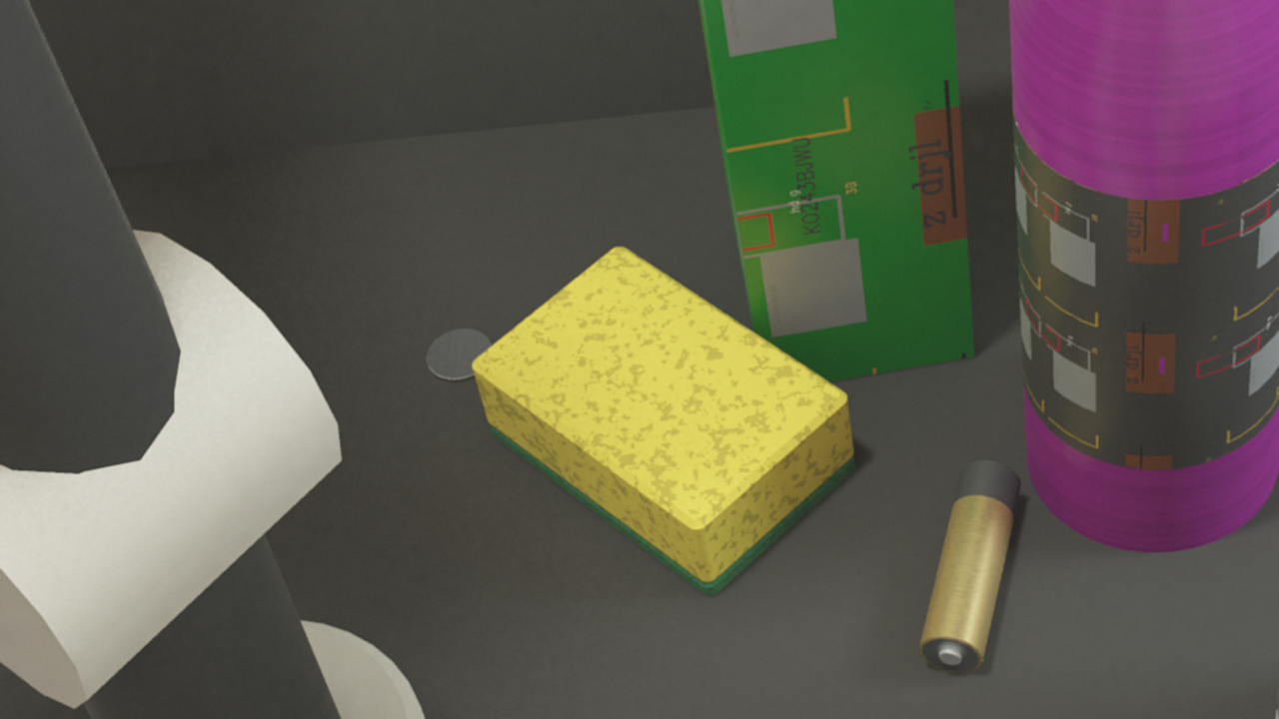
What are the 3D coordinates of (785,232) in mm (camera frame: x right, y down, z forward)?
(44, -38, 755)

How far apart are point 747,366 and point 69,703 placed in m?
0.255

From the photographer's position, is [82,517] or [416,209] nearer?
[82,517]

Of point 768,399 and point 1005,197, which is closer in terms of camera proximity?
point 768,399

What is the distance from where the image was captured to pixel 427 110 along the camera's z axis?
35.48 inches

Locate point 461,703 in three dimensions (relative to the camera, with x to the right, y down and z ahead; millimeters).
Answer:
(-53, 102, 748)

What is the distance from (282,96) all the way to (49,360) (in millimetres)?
370

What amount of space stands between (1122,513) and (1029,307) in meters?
0.075

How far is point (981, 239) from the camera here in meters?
0.840

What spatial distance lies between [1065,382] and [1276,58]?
13.0cm

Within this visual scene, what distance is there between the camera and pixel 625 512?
0.767 meters

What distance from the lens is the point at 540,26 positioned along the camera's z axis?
34.30 inches

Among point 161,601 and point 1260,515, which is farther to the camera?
point 1260,515

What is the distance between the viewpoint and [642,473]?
2.456 ft

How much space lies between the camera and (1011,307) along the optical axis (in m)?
0.819

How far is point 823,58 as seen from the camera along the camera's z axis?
70.5 cm

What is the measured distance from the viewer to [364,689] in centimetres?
71.3
